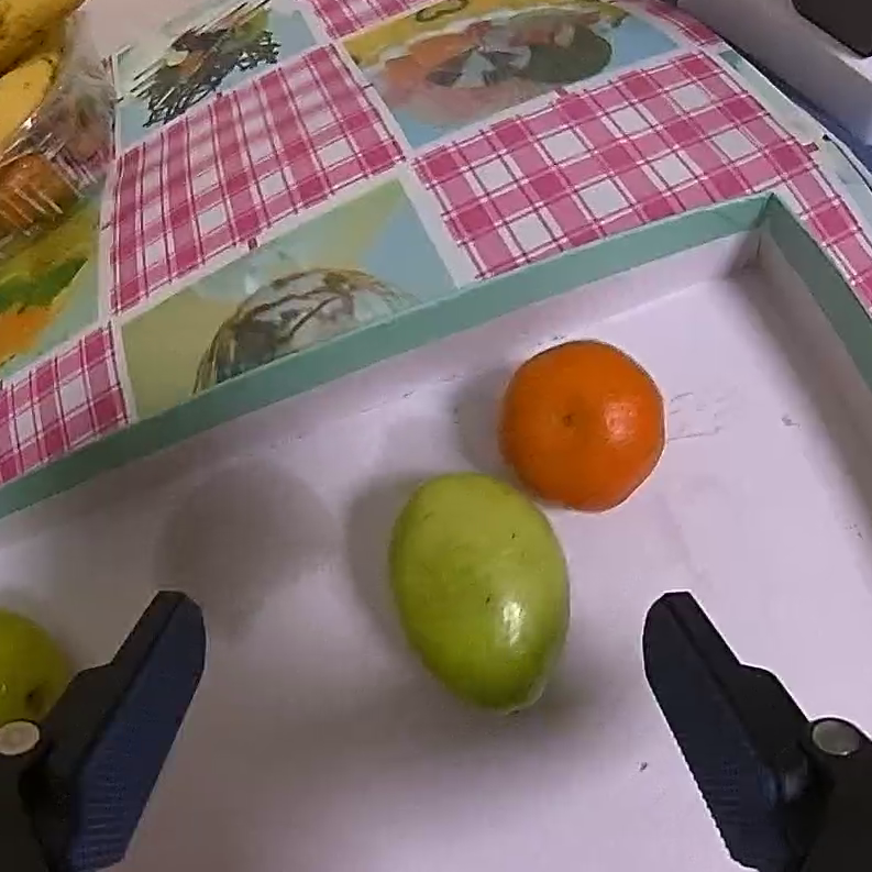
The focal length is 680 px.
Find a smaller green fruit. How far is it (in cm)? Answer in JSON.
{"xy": [0, 663], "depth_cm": 15.5}
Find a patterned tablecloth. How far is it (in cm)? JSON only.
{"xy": [247, 108], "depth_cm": 28.2}
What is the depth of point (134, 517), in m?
0.201
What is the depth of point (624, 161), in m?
0.202
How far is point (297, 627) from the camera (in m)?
0.173
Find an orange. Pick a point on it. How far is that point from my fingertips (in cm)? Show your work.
Where the fingertips would meet: pixel (424, 608), depth ~ 12.9 cm
Orange: pixel (583, 423), depth ~ 14.2 cm
Forward = object depth - fingertip depth = 14.2 - 12.9 = 1.3 cm
Right of the fingertips ~ 3.4 cm
Down from the fingertips ~ -3.6 cm
Total distance = sqrt(forward**2 + right**2 + down**2) = sqrt(1.3**2 + 3.4**2 + (-3.6)**2) = 5.1 cm
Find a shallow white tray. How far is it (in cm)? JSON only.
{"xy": [379, 856], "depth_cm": 14.1}
